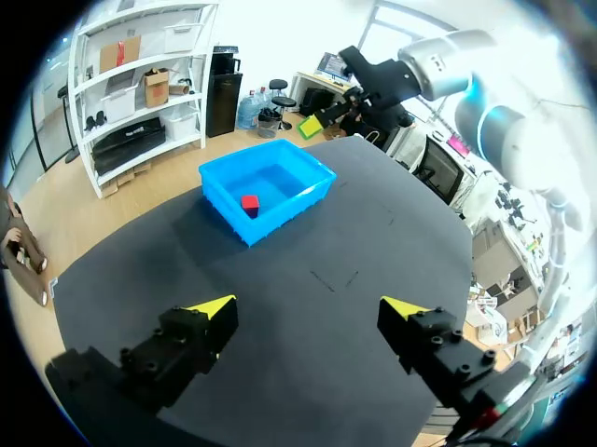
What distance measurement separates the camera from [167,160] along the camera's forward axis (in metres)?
1.340

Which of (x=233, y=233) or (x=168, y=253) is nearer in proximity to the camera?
(x=168, y=253)

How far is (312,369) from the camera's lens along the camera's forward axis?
22.2 cm

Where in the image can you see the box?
[225,182]

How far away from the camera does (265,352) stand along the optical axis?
0.223m

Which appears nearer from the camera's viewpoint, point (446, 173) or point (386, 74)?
point (386, 74)

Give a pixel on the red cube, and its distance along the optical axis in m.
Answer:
(249, 203), 0.334 m

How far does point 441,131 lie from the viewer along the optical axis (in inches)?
82.85

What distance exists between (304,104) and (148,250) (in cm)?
296.5

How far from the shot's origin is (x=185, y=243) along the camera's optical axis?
0.286m

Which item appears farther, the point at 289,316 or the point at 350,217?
the point at 350,217

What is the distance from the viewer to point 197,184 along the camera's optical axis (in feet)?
4.242

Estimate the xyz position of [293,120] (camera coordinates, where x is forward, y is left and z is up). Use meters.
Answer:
(2.433, 0.196, 1.491)

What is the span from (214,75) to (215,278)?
1828mm

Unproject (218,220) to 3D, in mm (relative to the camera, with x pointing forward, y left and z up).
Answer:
(334, 162, 14)

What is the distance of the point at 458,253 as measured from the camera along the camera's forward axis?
50.5cm

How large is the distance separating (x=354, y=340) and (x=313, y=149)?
1.775ft

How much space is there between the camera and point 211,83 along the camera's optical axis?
49.17 inches

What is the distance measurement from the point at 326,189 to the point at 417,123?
2.822 m
